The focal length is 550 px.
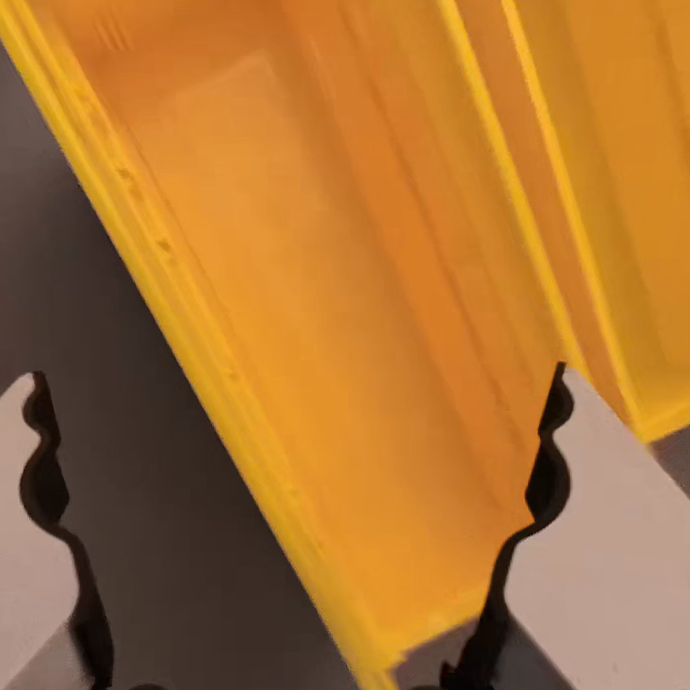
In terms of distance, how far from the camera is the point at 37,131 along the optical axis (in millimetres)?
272

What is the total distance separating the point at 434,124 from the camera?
0.582 feet

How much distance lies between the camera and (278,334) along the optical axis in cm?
25.6

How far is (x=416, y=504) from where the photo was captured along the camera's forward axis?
0.277 m

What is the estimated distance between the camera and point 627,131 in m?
0.311

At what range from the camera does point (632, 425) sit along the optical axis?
0.237 metres

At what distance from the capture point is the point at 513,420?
0.731 feet
